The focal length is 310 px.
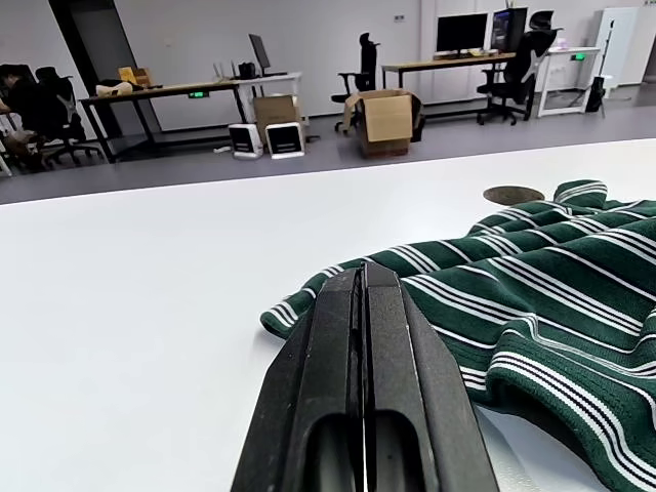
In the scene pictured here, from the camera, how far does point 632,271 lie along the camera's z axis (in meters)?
0.186

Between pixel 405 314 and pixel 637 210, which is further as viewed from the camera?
pixel 637 210

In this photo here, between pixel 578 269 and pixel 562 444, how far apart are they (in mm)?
111

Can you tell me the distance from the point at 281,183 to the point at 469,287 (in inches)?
12.60

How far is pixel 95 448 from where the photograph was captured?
158 mm

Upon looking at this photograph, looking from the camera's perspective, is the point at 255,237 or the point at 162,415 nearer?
the point at 162,415

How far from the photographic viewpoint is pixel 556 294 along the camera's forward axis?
0.189 metres

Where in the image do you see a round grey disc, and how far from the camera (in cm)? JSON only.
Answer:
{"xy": [513, 194], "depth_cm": 35.9}

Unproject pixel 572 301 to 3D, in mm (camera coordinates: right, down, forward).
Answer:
(140, 23, 186)

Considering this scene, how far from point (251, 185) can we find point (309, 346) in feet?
1.376

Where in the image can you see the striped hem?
(309,297)

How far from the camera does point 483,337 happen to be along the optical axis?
0.168 meters

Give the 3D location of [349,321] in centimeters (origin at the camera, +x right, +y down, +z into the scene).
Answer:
(0.2, 1.3, 7.0)

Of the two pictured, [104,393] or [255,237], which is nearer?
[104,393]

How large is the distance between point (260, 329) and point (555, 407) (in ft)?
0.552

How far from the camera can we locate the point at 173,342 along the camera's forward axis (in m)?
0.213

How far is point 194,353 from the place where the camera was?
8.03 inches

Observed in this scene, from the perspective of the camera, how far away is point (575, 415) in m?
0.118

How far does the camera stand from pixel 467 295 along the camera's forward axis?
0.186 metres
